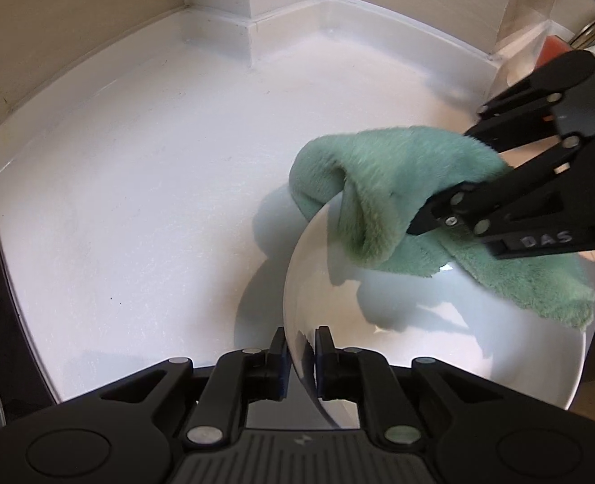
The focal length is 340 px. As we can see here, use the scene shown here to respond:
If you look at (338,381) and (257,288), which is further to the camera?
(257,288)

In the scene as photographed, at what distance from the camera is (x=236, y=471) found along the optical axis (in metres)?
0.05

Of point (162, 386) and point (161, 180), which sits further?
point (161, 180)

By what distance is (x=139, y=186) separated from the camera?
10.28 inches

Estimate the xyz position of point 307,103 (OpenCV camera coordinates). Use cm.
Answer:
(0.9, -13.6, 31.3)

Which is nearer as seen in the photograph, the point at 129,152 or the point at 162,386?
the point at 162,386

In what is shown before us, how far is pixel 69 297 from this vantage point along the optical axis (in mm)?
209

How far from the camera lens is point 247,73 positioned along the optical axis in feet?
1.13

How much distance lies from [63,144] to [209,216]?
22.5 centimetres

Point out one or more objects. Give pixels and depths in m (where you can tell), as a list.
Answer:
- white counter [148, 189]: 0.260 m
- orange sponge [550, 52]
- green fluffy cloth [387, 180]
- white bowl [462, 333]: 0.199 m

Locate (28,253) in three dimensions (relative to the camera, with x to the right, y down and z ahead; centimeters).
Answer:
(-23.9, 0.5, 22.9)

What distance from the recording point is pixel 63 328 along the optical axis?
19.7 cm

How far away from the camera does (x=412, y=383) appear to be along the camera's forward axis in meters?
0.09

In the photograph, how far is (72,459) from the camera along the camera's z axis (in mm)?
44

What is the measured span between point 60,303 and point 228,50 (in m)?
0.34

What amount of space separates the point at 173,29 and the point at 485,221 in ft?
1.54

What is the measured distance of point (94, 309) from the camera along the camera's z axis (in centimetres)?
20.5

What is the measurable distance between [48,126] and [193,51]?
21.3 cm
